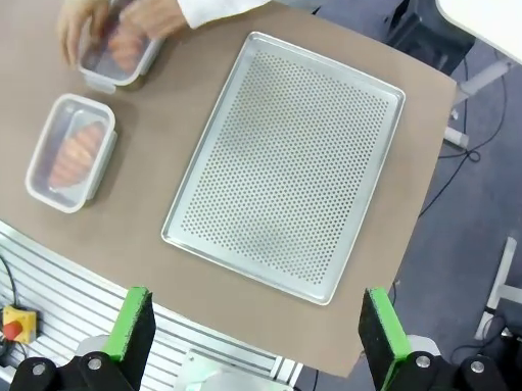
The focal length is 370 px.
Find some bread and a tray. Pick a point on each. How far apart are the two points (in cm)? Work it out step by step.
Bread: pixel (79, 149), depth ~ 60.1 cm
Tray: pixel (272, 199), depth ~ 62.0 cm
Offset across the image ~ 35.1 cm
Depth offset = 62.0 - 60.1 = 1.9 cm
Distance = sqrt(offset across the image**2 + depth offset**2) = sqrt(35.1**2 + 1.9**2) = 35.2 cm
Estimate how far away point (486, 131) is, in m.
1.544
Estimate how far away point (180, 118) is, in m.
0.634
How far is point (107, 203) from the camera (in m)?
0.623
